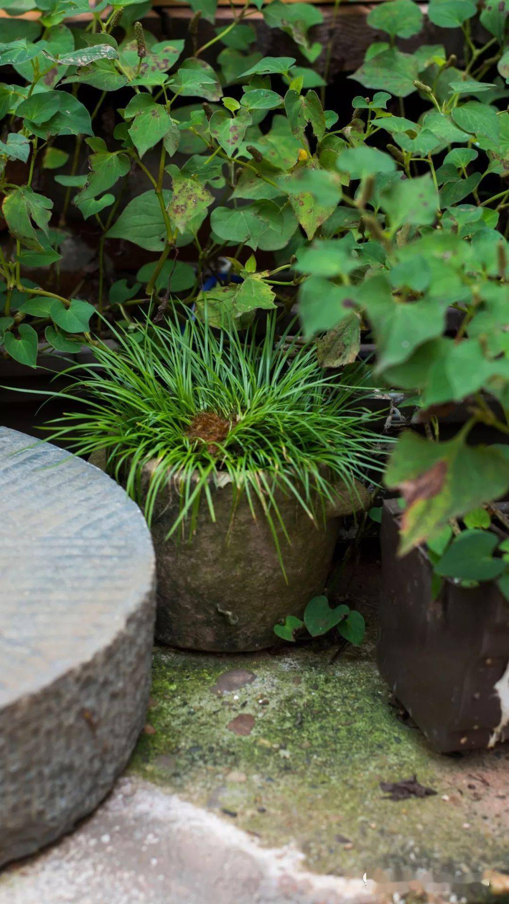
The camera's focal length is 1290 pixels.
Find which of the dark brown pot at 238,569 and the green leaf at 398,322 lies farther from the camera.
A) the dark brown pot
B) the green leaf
A)
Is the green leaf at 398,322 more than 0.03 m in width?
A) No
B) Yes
B)
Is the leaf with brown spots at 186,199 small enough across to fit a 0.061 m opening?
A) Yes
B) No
A)
